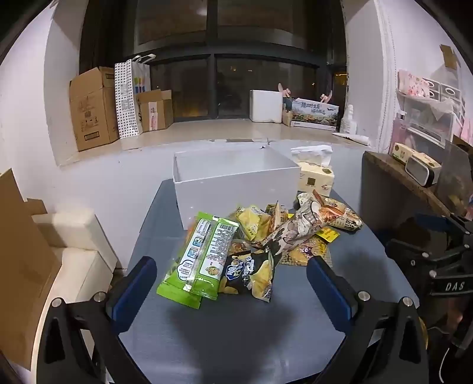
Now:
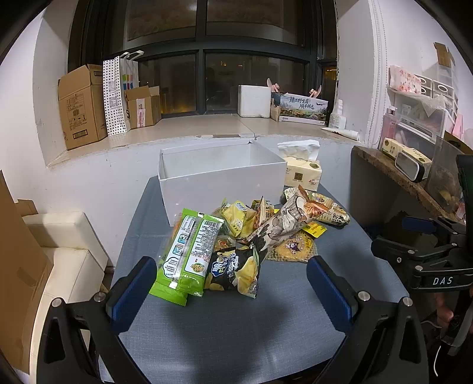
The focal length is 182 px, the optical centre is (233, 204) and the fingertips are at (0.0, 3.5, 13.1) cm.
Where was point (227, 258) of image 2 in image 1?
[243, 261]
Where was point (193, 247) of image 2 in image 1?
[208, 250]
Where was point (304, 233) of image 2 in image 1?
[318, 238]
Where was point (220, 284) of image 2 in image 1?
[235, 288]
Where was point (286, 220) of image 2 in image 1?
[301, 224]
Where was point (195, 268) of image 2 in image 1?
[210, 272]
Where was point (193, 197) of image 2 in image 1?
[208, 200]
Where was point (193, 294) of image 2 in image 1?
[208, 297]
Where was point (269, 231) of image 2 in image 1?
[284, 235]
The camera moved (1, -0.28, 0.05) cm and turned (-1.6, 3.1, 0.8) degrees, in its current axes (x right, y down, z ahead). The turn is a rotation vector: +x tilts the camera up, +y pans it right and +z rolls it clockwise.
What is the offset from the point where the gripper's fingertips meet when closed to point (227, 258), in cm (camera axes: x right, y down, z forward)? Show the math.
Same point in image 1: (243, 261)
Lens distortion: small
With the camera's turn undone = (243, 261) rotated by (1.6, -3.1, -0.8) degrees = (234, 255)
Disparity in x = 234 - 227 = 7 px, too small to triangulate
Depth ~ 27.1 cm
Right of the camera ~ -0.8 cm
Down from the camera ~ 8.2 cm
From the fingertips = (right, down, depth) - fingertips = (-0.8, 8.2, 27.1) - (0.0, 3.5, 13.1) = (-0.8, 4.7, 14.0) cm
Between the fingers? no
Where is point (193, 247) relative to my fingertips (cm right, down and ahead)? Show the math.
Same point in image 1: (208, 250)
Lens distortion: small
With the camera's turn undone = (208, 250) rotated by (1.6, -3.1, -0.8) degrees = (199, 245)
Disparity in x = 199 - 193 = 6 px, too small to triangulate
Depth ~ 27.8 cm
Right of the camera ~ -6.3 cm
Down from the camera ~ 6.8 cm
From the fingertips = (right, down, depth) - fingertips = (-6.3, 6.8, 27.8) - (0.0, 3.5, 13.1) = (-6.3, 3.3, 14.7) cm
Between the fingers? no
